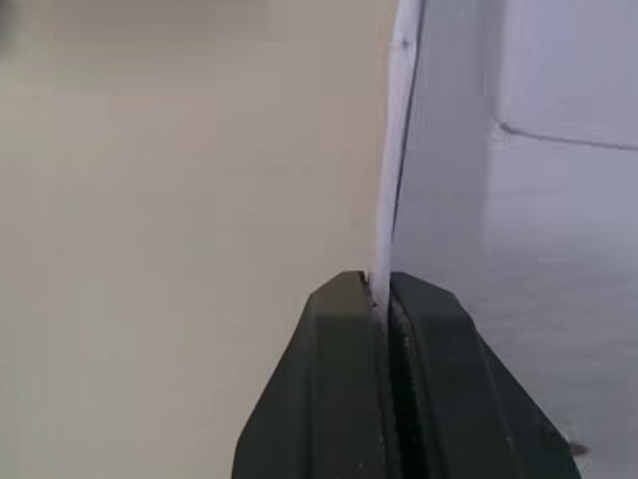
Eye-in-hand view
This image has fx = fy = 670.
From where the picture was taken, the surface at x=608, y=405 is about 10.7 centimeters away.
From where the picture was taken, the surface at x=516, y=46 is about 11.5 centimeters away.
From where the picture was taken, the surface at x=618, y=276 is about 11.0 centimeters away.
